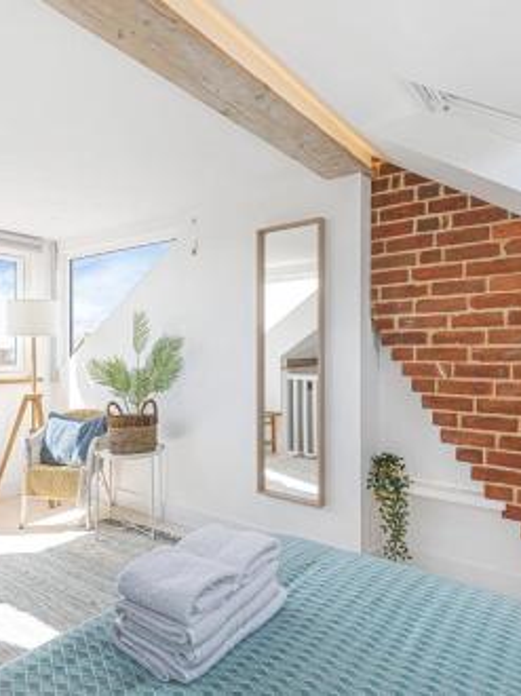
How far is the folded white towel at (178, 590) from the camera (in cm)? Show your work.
Edges: (129, 564), (225, 596)
Physical size: about 23.0 cm
Size in pixels = sqrt((225 - 129)^2 + (596 - 564)^2) = 101 px
Focal length: about 490 px
Distance from the camera = focal length * physical size / size in pixels = 490 * 23.0 / 101 = 111.6 cm
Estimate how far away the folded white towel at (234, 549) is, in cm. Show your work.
Edges: (193, 531), (279, 565)
Physical size: about 24.4 cm
Size in pixels = sqrt((279 - 193)^2 + (565 - 531)^2) = 92 px
Distance from the camera = focal length * physical size / size in pixels = 490 * 24.4 / 92 = 130.0 cm
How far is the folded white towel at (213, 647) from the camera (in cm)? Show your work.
Edges: (110, 635), (286, 599)
Physical size: about 38.3 cm
Size in pixels = sqrt((286 - 110)^2 + (635 - 599)^2) = 180 px
Distance from the camera = focal length * physical size / size in pixels = 490 * 38.3 / 180 = 104.3 cm
